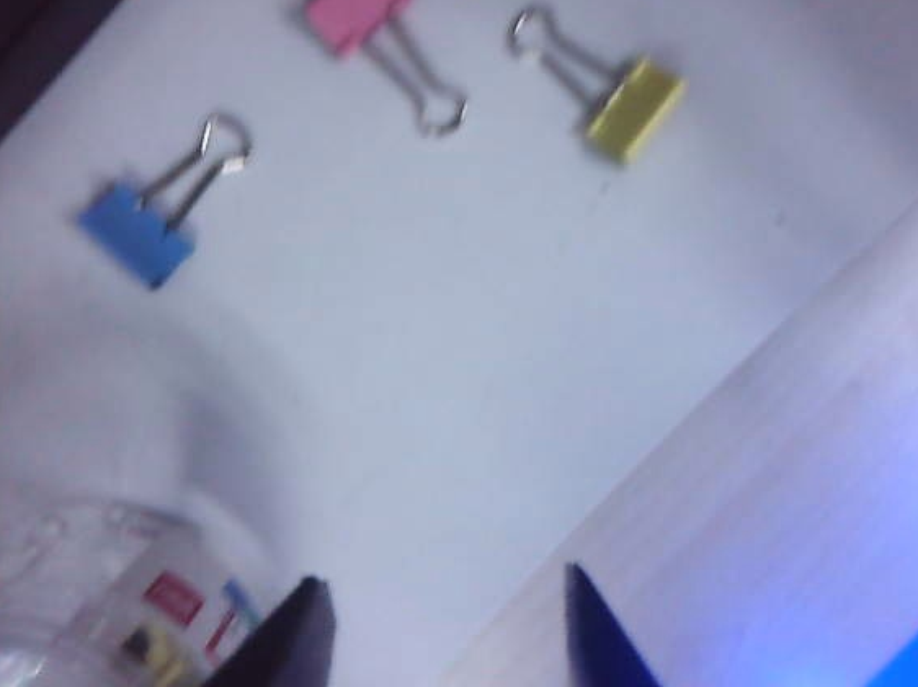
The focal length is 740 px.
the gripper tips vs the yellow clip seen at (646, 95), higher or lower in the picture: lower
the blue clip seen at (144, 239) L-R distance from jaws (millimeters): 94 to the left
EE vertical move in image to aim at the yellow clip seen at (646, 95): up
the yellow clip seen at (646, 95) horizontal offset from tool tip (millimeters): 42 to the right
